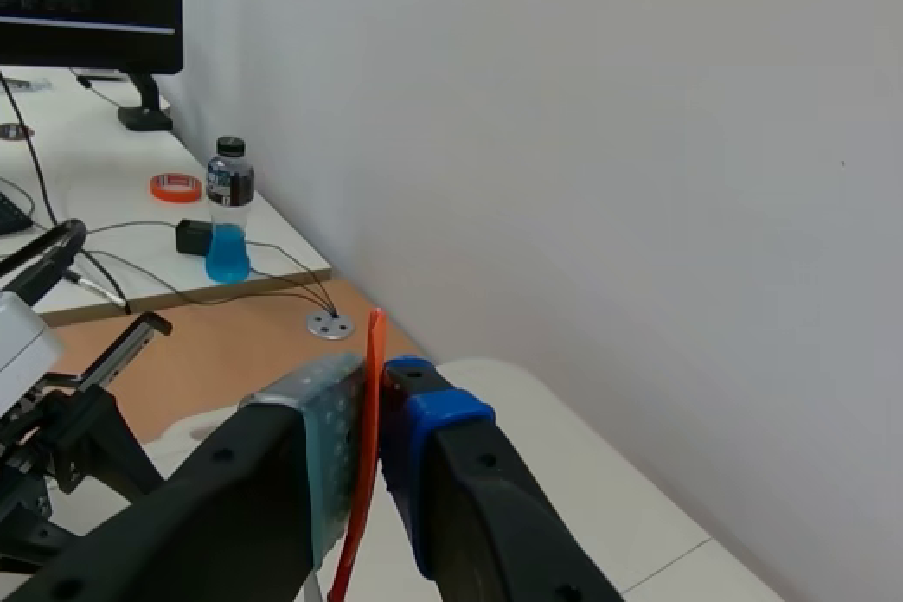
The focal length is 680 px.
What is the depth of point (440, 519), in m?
0.097
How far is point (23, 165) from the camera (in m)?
1.240
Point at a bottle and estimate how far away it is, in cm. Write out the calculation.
Pixel: (229, 170)
Edge pixels: (229, 282), (231, 137)
Size in pixels = √((231 - 229)² + (282 - 137)²) = 145 px
Actual size ≈ 22.7 cm
Depth = focal length · actual size / size in pixels = 680 · 22.7 / 145 = 106.5 cm
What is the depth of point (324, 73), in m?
1.086
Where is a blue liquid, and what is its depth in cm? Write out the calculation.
Pixel: (229, 262)
Edge pixels: (228, 225), (228, 282)
Size in pixels = 282 - 225 = 57 px
Actual size ≈ 9.0 cm
Depth = focal length · actual size / size in pixels = 680 · 9.0 / 57 = 107.4 cm
